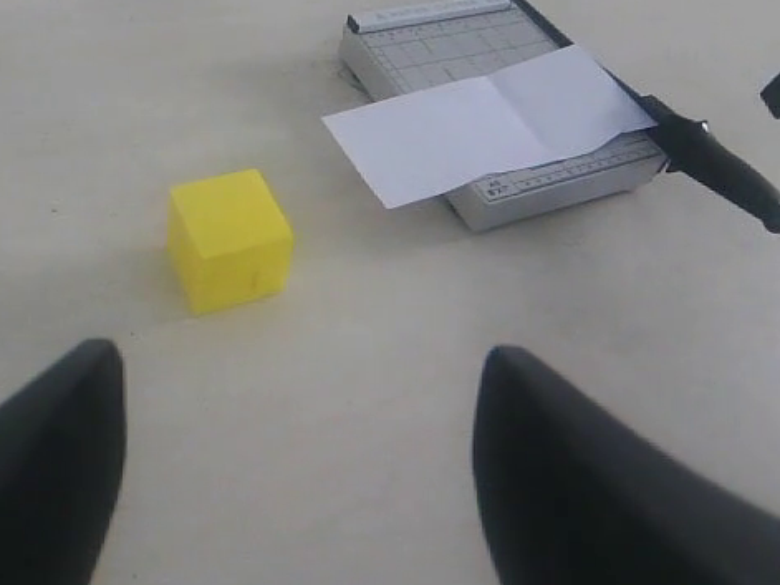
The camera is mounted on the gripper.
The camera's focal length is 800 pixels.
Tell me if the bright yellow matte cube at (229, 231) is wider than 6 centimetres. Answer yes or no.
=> yes
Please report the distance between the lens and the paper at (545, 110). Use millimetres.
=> Maybe 647 millimetres.
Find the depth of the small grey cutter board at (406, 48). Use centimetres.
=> Somewhere near 67.4 centimetres.
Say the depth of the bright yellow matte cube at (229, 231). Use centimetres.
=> Depth: 48.3 centimetres.
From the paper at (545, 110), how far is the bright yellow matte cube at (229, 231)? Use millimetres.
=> Roughly 306 millimetres.
